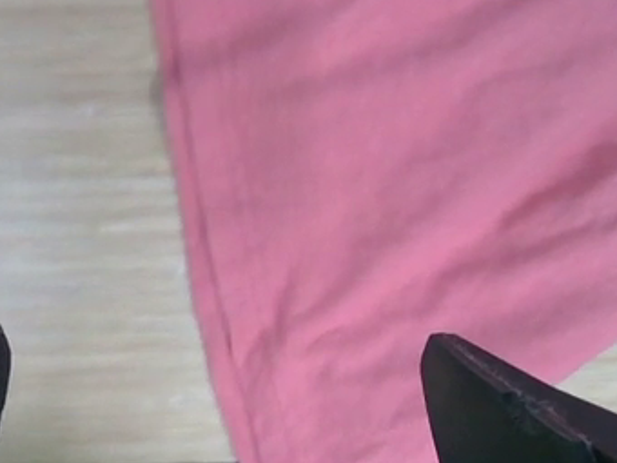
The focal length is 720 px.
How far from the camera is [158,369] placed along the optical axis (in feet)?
1.06

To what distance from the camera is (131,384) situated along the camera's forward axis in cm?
32.3

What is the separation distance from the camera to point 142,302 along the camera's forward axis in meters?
0.31

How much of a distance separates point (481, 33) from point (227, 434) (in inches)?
8.37

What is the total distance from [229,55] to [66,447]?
0.20 m

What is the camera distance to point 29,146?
11.49 inches

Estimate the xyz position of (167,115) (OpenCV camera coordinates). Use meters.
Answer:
(-0.059, -0.049, 0.296)

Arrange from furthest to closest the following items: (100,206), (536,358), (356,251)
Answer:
(536,358), (356,251), (100,206)

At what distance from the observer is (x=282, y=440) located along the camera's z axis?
0.34 m

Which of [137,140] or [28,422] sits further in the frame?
[28,422]

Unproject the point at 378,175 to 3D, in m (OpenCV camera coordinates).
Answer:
(0.030, -0.024, 0.316)

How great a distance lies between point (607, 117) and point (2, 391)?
28.0cm

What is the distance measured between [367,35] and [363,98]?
2.6 centimetres

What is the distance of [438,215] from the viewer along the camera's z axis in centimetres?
32.4

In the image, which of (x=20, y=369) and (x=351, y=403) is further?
(x=351, y=403)

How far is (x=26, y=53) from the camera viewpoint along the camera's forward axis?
0.930ft

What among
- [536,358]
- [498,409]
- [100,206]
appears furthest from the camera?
[536,358]

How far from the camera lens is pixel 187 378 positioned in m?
0.33

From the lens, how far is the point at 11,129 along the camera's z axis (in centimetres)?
28.9

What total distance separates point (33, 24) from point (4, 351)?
0.19 m

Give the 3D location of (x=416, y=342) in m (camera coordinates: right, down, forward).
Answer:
(0.050, 0.052, 0.337)

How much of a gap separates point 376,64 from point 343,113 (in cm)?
2.4

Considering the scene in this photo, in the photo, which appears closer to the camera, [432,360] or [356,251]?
[432,360]
